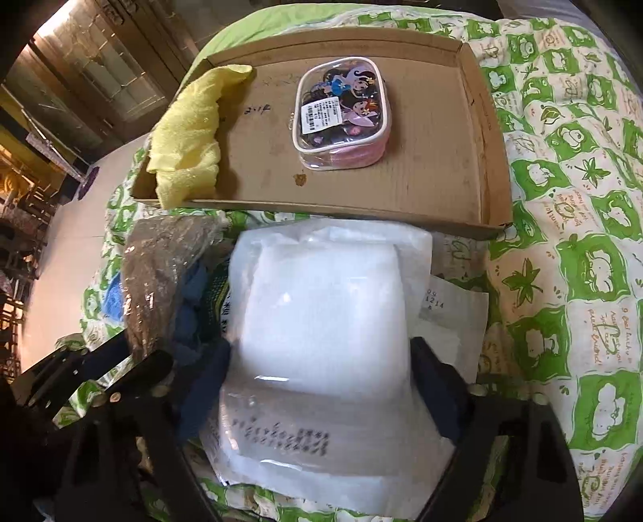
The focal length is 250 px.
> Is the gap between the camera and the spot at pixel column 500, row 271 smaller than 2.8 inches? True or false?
false
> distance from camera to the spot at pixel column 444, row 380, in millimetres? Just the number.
72
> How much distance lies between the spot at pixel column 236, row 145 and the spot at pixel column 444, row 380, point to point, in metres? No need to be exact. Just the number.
0.23
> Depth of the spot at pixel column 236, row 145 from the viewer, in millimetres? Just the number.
192
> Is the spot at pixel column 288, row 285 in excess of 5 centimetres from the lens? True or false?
true
